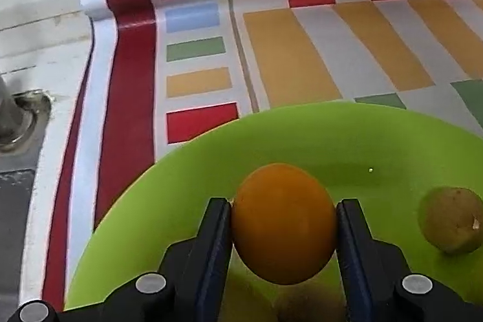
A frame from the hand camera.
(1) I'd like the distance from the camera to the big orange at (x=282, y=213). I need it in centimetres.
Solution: around 10.7 cm
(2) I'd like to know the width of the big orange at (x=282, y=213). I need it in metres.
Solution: around 0.030 m
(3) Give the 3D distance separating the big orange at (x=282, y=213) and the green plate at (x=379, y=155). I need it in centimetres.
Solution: around 9.2 cm
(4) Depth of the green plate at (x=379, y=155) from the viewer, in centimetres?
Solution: around 18.6 cm
